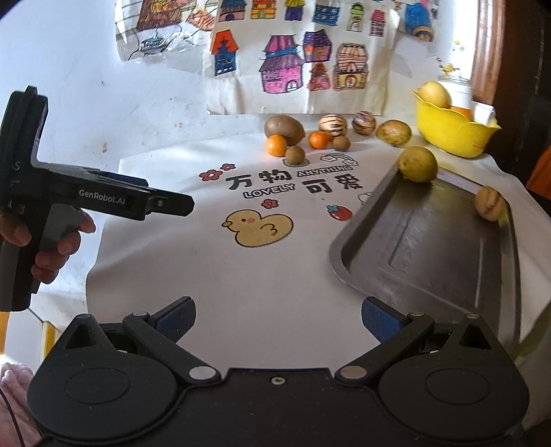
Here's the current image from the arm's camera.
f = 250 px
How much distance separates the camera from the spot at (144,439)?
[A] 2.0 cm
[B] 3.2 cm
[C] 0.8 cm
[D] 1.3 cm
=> B
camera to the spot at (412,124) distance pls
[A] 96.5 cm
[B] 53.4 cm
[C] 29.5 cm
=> B
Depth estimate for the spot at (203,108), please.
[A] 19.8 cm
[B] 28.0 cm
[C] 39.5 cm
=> C
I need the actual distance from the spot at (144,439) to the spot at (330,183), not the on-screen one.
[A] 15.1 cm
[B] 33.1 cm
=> B
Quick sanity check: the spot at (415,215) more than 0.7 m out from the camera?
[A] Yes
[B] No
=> B
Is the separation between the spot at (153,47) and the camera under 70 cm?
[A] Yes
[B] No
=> A
